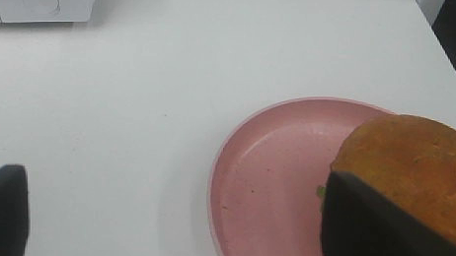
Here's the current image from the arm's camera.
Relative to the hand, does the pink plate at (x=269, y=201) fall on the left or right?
Right, as far as I can tell.

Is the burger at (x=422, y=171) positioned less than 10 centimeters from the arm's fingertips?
no

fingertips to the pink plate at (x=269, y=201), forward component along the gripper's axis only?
About 22.4 centimeters.

